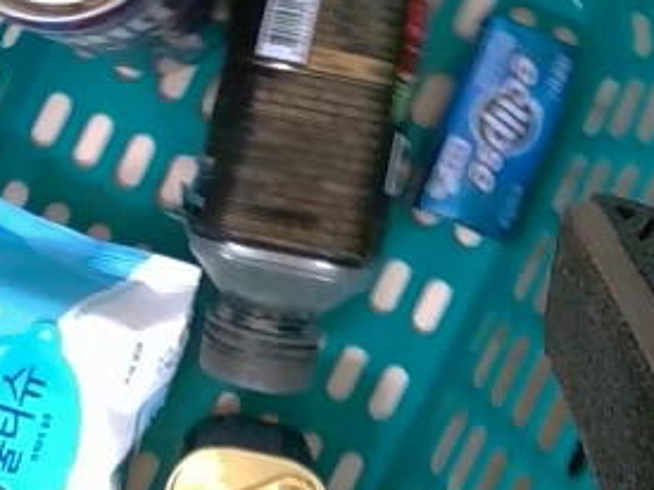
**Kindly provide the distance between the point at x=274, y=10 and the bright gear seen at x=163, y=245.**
This photo doesn't show any bright gear.

**Where along the depth axis is the dark-labelled bottle seen at x=303, y=101, counting from the camera?**
286 millimeters.

